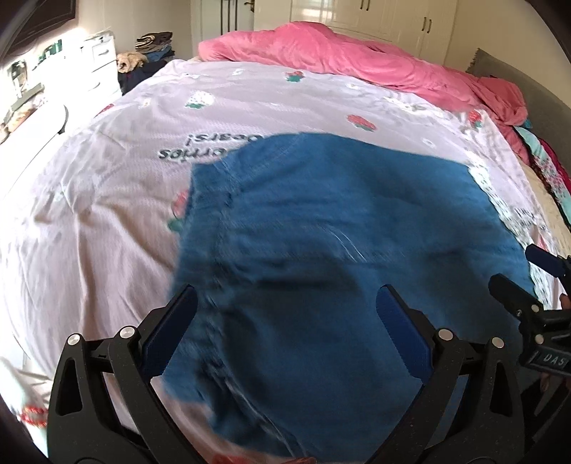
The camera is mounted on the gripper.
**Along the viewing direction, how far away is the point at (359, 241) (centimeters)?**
16.8 cm

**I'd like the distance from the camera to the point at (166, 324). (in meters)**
0.072 m

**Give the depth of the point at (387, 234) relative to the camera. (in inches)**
6.9 in

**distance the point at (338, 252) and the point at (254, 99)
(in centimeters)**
34.2 cm

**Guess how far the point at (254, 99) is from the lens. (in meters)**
0.360 m

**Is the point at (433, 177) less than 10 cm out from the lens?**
no

